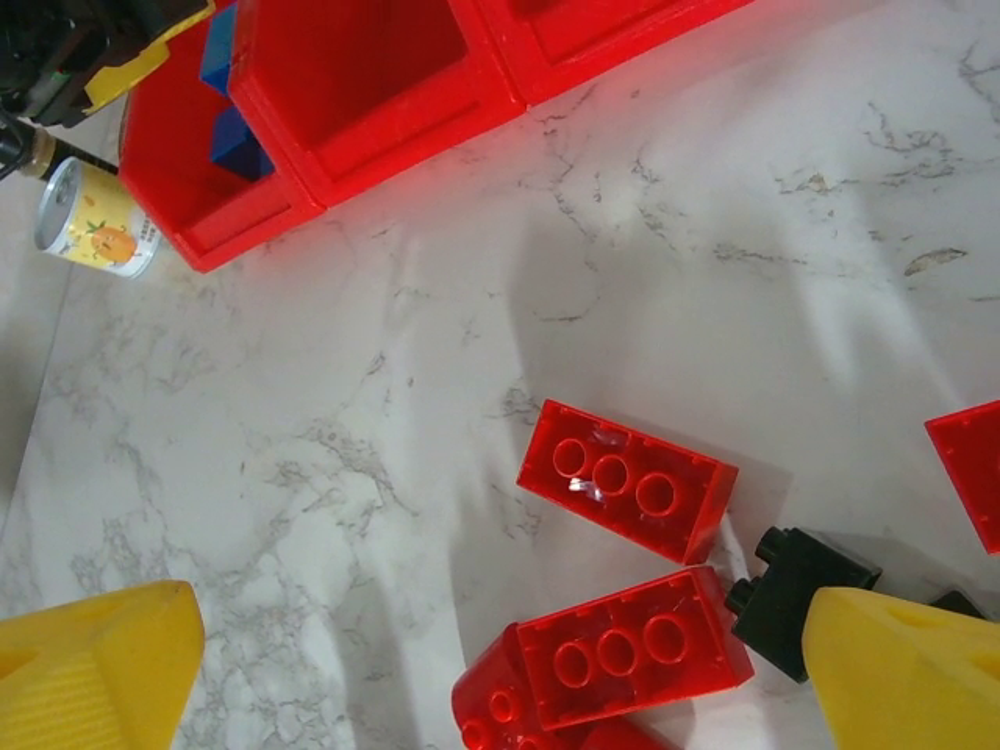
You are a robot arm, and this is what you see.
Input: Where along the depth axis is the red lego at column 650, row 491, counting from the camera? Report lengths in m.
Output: around 0.187 m
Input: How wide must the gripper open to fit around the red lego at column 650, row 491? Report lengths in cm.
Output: around 3.1 cm
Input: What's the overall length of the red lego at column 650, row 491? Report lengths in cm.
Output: around 6.5 cm
